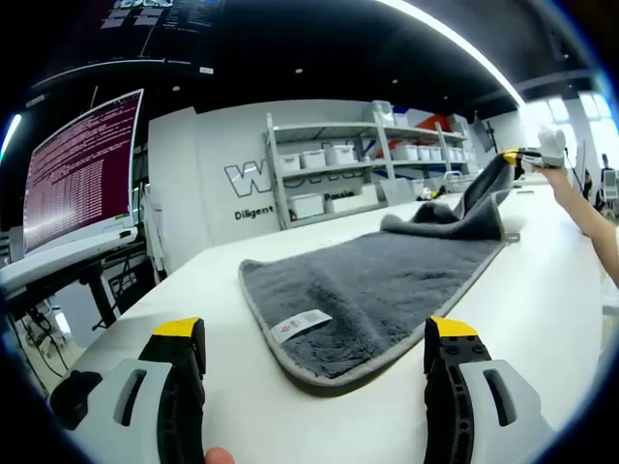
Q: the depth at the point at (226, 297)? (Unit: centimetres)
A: 28 centimetres
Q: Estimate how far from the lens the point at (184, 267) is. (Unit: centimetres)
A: 59 centimetres
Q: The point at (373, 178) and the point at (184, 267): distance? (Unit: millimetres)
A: 3140 millimetres
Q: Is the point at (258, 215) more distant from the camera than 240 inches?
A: No
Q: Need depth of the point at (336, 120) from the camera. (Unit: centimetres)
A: 300 centimetres
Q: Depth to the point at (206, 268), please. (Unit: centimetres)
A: 51 centimetres
